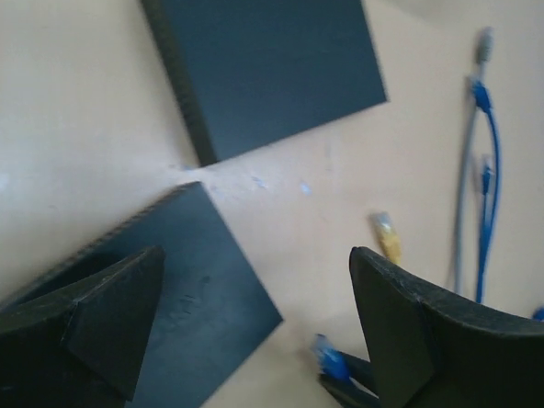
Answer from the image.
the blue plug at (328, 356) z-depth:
22.7cm
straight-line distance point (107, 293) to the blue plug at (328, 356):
16.9cm
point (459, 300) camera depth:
8.6cm
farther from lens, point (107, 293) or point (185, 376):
Point (185, 376)
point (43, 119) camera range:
16.8cm
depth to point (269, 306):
20.8cm
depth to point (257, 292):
20.4cm
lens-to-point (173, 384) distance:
17.4cm
